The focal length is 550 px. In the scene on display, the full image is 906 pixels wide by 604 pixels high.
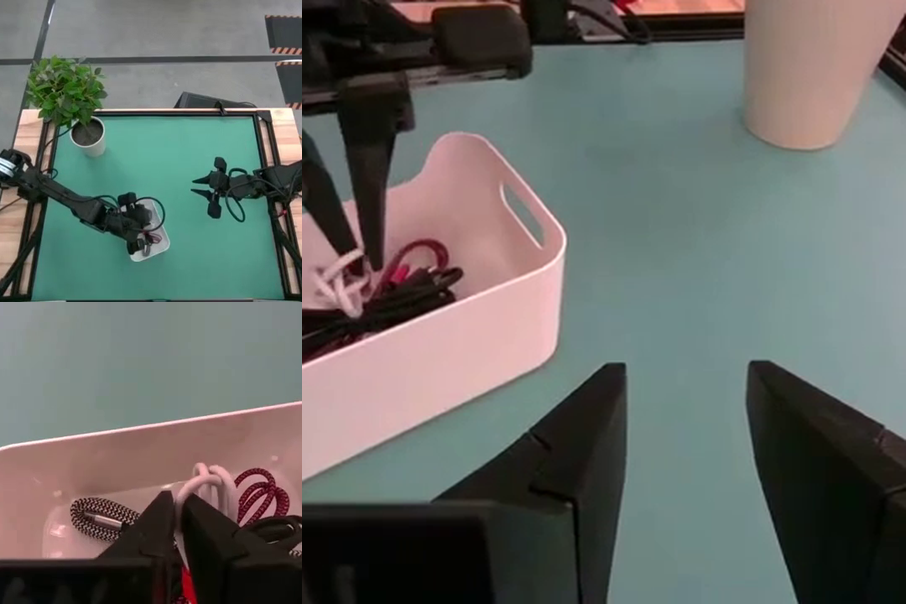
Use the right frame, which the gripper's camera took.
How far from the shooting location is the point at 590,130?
489mm

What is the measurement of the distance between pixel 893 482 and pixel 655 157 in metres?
0.429

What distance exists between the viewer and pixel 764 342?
333 millimetres

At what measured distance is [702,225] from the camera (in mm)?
405

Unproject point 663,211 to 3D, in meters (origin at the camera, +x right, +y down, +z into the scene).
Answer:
(0.046, -0.069, 0.415)

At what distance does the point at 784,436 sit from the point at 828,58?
1.336 ft

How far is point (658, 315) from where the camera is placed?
1.141 feet

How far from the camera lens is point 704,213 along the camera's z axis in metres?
0.414

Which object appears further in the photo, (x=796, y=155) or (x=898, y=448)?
(x=796, y=155)

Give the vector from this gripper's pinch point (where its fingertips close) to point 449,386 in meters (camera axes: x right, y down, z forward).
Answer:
(-0.097, 0.025, 0.175)

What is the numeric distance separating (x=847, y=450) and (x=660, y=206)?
1.194ft

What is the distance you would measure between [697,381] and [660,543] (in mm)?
93

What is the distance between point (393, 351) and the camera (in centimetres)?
23.9

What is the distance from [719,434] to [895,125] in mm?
395

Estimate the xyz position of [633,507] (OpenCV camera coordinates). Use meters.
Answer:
(0.015, 0.100, 0.267)

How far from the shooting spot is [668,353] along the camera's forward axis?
32.8cm

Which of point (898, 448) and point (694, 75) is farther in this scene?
point (694, 75)

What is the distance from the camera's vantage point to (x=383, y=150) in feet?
0.835

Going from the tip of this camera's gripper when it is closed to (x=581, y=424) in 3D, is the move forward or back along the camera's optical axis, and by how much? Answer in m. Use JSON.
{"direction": "back", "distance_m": 0.030}

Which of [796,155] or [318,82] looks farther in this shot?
[796,155]

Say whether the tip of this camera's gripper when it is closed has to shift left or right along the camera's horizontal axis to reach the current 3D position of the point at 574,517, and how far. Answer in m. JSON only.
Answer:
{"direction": "left", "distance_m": 0.023}

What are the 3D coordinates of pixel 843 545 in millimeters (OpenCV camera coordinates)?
(31, 32, 68)

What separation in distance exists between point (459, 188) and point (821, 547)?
32.9 centimetres

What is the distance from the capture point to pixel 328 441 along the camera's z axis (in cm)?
25.9

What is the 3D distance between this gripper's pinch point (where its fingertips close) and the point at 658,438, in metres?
0.192

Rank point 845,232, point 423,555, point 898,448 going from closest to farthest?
point 423,555
point 898,448
point 845,232

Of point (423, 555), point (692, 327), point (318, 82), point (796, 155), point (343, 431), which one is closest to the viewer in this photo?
point (423, 555)
